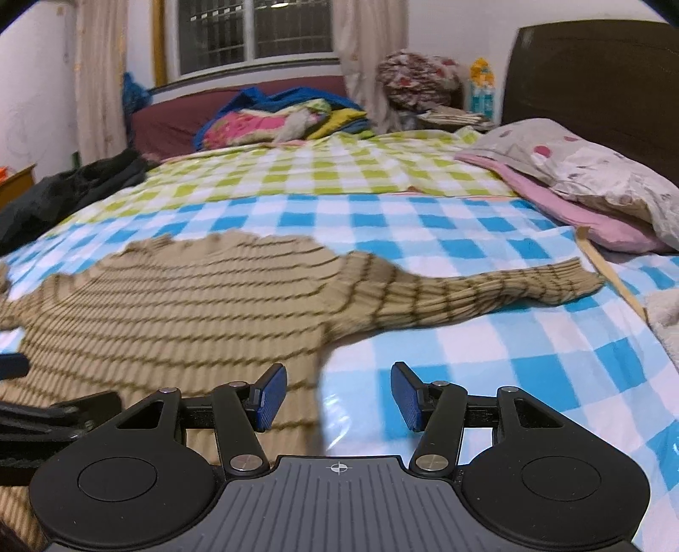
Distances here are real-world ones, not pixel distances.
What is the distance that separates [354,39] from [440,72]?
606 millimetres

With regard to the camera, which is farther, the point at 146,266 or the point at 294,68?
the point at 294,68

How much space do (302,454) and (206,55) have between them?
8.761 ft

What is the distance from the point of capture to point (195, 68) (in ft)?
5.878

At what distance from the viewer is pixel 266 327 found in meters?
0.251

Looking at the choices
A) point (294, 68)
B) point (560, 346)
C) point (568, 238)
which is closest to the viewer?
point (560, 346)

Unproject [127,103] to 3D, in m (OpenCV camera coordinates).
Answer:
(-1.565, -1.394, 1.617)

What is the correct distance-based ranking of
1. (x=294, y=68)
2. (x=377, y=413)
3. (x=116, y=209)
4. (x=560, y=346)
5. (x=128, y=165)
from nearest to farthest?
(x=377, y=413) < (x=560, y=346) < (x=116, y=209) < (x=128, y=165) < (x=294, y=68)

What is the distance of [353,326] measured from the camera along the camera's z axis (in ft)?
0.803

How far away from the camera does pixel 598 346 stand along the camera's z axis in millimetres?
232

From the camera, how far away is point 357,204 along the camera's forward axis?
1.759 ft

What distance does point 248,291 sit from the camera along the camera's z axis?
29.7cm

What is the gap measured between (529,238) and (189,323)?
471mm

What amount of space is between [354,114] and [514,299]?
1.686 metres

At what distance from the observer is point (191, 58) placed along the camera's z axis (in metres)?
1.739

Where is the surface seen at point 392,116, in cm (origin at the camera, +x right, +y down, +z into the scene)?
(33.0, -113.3, 179.0)

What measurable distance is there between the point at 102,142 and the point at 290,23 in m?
1.607

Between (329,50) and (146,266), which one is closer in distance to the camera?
(146,266)

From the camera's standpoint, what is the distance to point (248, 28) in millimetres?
1642

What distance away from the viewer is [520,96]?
97.6 cm

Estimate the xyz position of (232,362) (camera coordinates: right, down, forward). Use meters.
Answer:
(-0.081, 0.051, 0.223)

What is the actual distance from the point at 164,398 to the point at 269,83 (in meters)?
2.177

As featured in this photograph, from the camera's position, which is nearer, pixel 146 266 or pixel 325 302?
pixel 325 302
